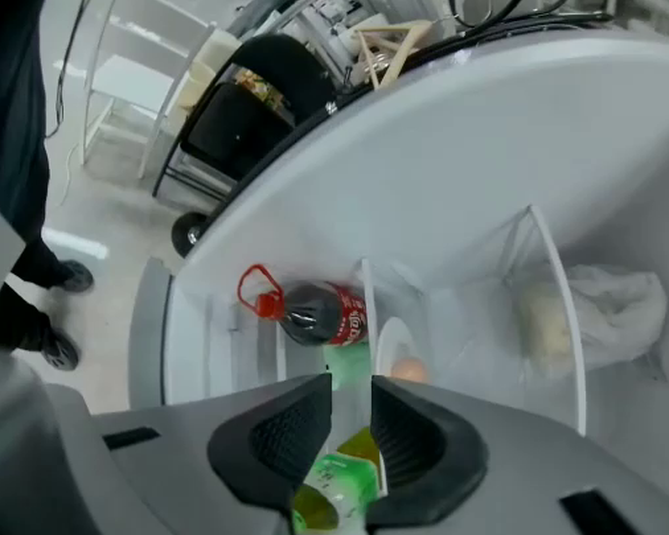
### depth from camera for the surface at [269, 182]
It's 15.4 centimetres away.

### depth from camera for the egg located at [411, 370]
It's 20.7 centimetres away.

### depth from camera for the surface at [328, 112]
It's 48.2 centimetres away.

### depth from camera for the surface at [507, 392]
It's 28.3 centimetres away.

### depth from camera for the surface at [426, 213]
It's 17.1 centimetres away.

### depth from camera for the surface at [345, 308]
It's 29.9 centimetres away.

